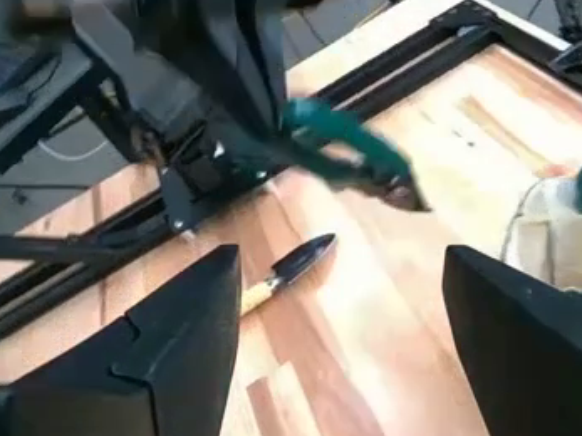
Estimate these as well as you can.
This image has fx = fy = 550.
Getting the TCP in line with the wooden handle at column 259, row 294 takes 5.0 cm left and 23.1 cm down.
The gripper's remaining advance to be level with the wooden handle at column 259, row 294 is 34.0 cm.
